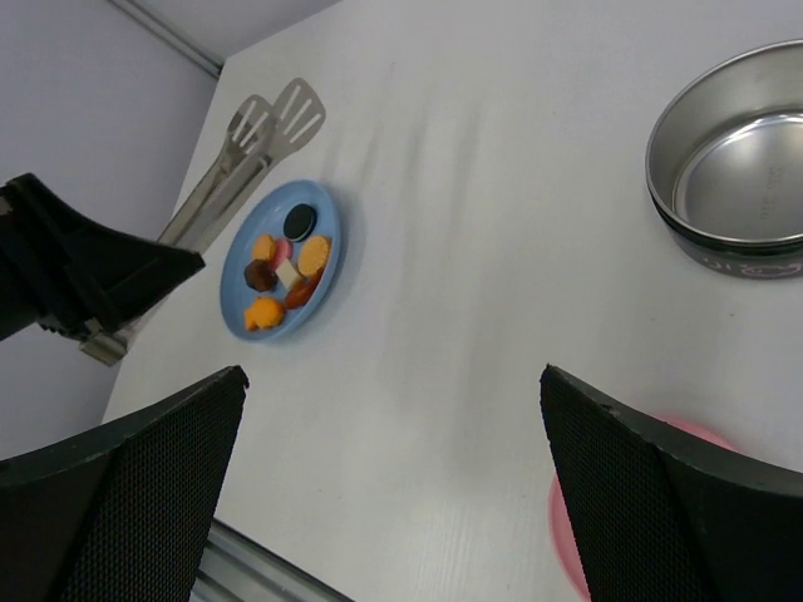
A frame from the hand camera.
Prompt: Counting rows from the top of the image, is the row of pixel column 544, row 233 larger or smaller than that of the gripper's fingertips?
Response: smaller

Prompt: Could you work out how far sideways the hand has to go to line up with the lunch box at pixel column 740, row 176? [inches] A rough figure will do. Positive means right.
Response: +9

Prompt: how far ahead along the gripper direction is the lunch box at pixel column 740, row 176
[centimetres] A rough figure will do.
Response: 18

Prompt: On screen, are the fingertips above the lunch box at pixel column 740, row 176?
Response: no

